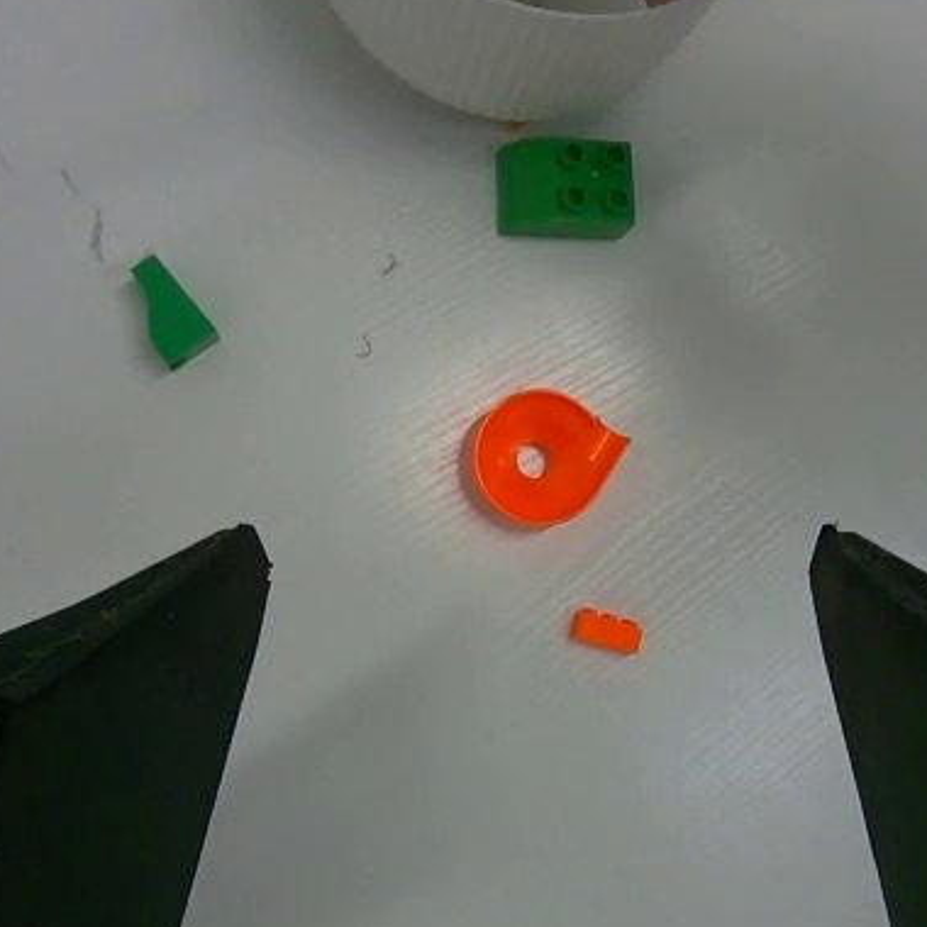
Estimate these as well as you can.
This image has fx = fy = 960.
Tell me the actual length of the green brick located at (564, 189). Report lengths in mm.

~49 millimeters

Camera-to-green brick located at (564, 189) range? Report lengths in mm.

~341 millimeters

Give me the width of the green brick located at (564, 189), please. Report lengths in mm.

~35 millimeters

